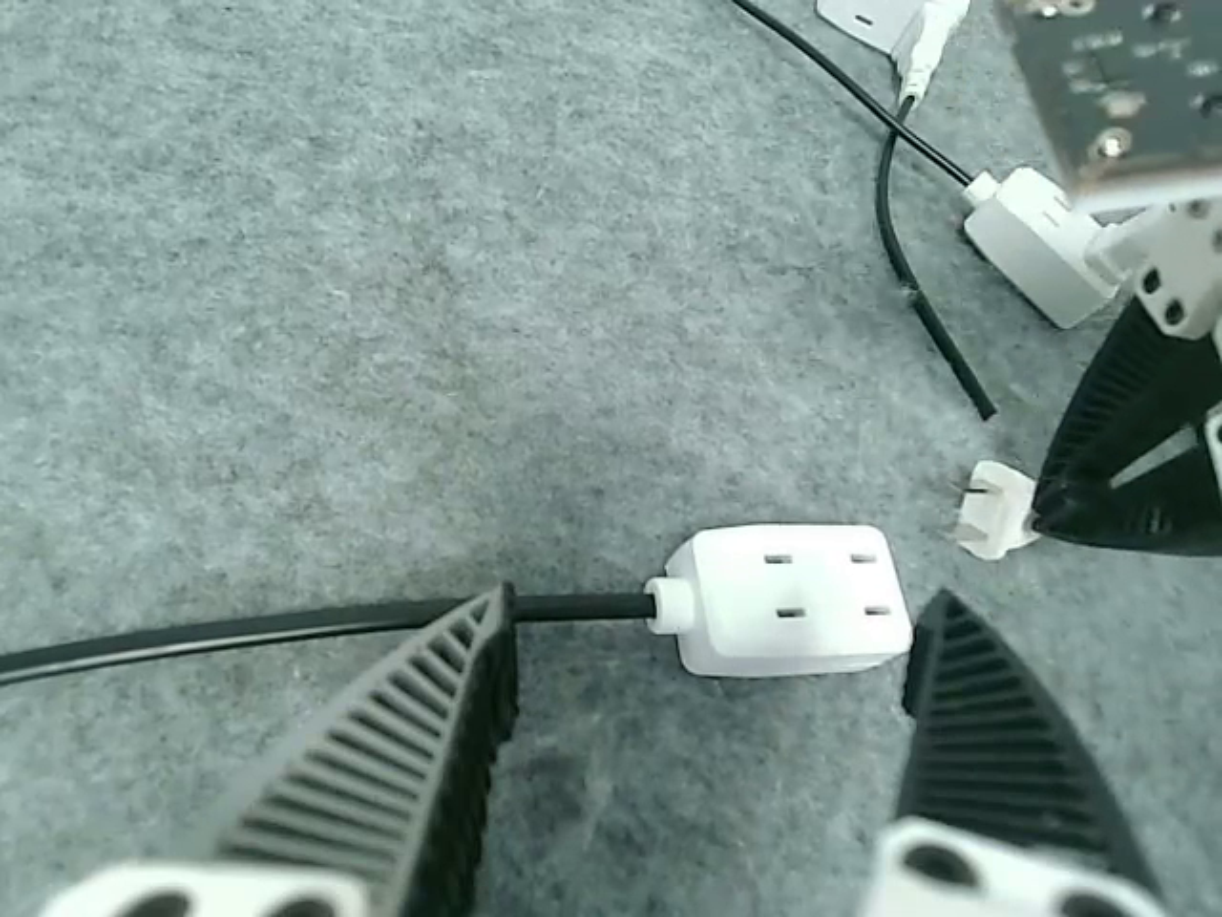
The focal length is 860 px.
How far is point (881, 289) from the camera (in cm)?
26.2
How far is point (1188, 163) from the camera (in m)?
0.105
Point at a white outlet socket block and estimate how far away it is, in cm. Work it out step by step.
Position in the image: (757, 600)
Opposite edges: (774, 526), (782, 675)
Span in pixels = sqrt((782 - 774)^2 + (675 - 526)^2) = 149 px
Actual span ≈ 3.1 cm
Depth = focal length * actual span / span in pixels = 860 * 3.1 / 149 = 17.9 cm
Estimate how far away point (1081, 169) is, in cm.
10.8
